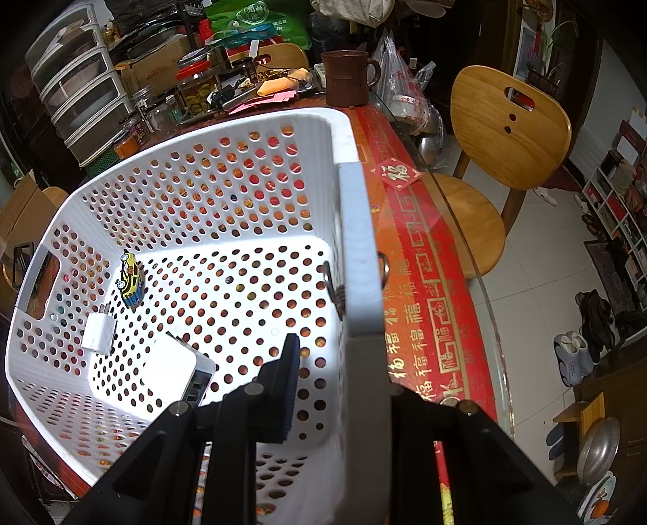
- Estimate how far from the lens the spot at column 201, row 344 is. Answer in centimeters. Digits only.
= 18.6
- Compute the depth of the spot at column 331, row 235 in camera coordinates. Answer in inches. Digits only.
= 8.2
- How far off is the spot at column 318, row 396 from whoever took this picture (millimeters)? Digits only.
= 160
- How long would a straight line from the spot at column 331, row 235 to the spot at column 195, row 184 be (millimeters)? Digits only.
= 126
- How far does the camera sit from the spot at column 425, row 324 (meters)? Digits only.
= 0.188
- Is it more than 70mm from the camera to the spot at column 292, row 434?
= Yes
